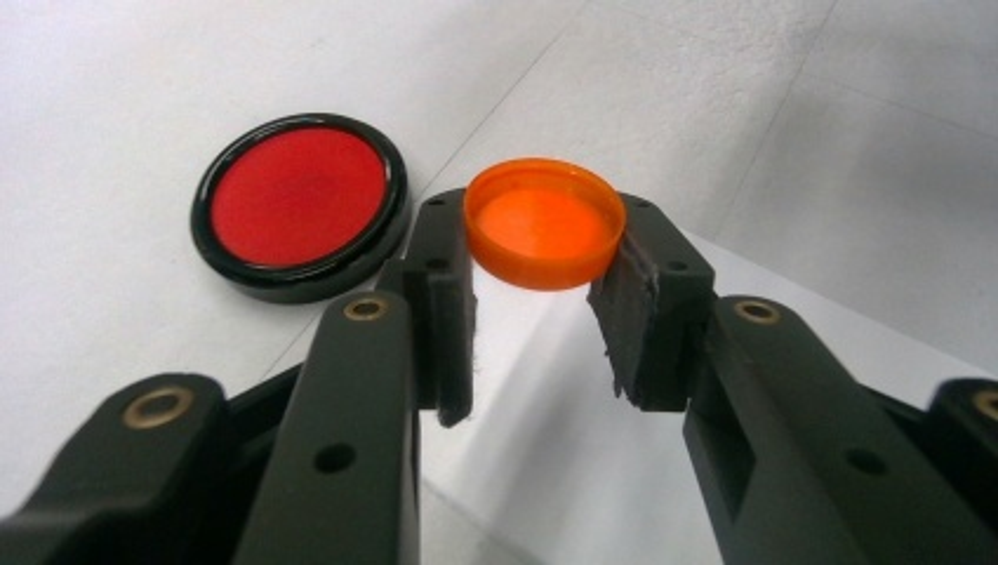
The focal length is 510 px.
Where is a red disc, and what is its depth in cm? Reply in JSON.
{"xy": [300, 194], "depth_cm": 16.3}
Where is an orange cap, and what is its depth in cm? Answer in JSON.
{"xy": [544, 217], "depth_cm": 8.3}
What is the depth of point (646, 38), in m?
0.215
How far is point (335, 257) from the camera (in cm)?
15.0
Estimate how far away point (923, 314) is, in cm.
15.1
